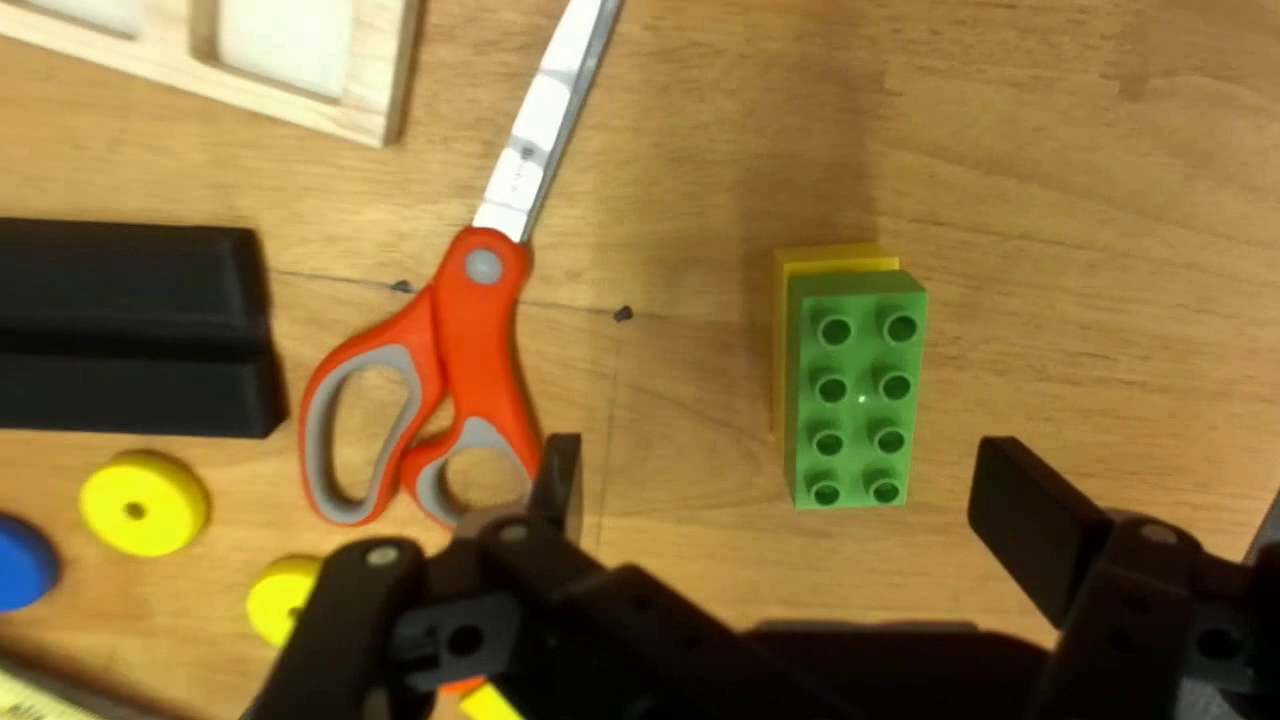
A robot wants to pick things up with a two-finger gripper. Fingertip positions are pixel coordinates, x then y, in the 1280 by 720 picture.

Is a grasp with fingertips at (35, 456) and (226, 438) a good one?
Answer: No

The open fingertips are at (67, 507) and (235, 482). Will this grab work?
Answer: Yes

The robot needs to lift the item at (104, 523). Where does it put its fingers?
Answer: [[51, 439], [248, 556]]

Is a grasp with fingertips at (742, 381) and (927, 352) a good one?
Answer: Yes

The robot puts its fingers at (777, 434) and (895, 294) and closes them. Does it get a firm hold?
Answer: No

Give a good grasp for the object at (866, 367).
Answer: [[743, 368], [924, 362]]

